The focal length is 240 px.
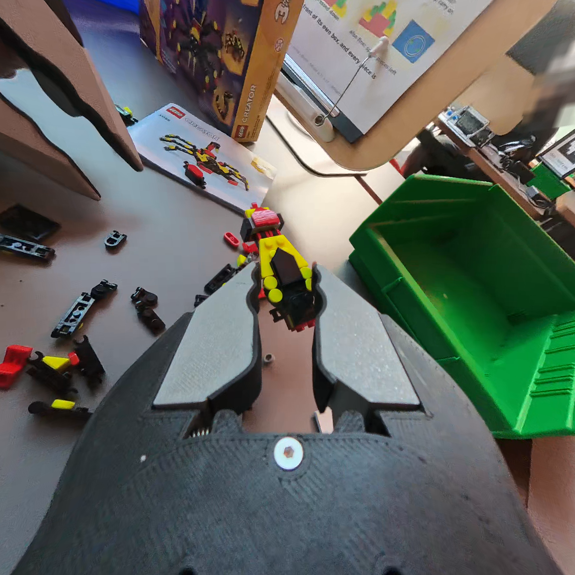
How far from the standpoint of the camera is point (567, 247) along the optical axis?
48.02 inches

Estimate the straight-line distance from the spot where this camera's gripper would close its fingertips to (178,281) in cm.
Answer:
8.1

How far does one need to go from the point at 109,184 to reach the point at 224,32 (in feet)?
0.598

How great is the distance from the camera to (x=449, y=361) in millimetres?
196

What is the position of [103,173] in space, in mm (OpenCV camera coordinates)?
(-145, -90, 190)

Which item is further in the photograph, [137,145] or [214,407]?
[137,145]

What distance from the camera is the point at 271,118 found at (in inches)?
14.18

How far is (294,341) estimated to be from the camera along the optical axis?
7.50 inches

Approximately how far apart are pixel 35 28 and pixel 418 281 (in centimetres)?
37.7

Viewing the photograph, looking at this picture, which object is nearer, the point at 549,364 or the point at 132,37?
the point at 549,364

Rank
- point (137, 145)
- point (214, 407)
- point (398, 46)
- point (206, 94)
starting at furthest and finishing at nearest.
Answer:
1. point (206, 94)
2. point (398, 46)
3. point (137, 145)
4. point (214, 407)

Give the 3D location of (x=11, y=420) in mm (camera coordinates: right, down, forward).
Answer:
(-121, 58, 106)

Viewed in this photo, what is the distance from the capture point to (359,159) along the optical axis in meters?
0.263

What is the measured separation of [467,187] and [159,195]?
34.8 cm

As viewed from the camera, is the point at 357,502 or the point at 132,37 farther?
the point at 132,37

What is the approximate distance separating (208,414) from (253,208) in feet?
0.422

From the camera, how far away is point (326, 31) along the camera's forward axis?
10.09 inches

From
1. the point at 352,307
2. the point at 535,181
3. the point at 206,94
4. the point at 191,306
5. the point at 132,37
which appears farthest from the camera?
the point at 535,181

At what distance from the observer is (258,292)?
12.6 cm

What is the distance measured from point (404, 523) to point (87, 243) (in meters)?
0.203

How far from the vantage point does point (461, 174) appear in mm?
1354

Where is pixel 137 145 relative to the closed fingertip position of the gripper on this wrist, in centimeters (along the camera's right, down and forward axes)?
(-13.1, -11.1, 5.9)

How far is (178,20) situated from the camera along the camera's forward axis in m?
0.256

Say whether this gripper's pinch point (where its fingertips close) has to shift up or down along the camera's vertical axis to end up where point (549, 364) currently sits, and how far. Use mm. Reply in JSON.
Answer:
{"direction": "down", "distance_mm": 89}

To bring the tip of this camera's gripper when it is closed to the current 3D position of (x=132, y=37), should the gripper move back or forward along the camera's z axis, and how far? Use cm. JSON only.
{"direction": "forward", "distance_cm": 15.3}

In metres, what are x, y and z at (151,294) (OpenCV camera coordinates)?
(-0.087, 0.004, 0.155)

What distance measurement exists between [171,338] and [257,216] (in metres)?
0.093
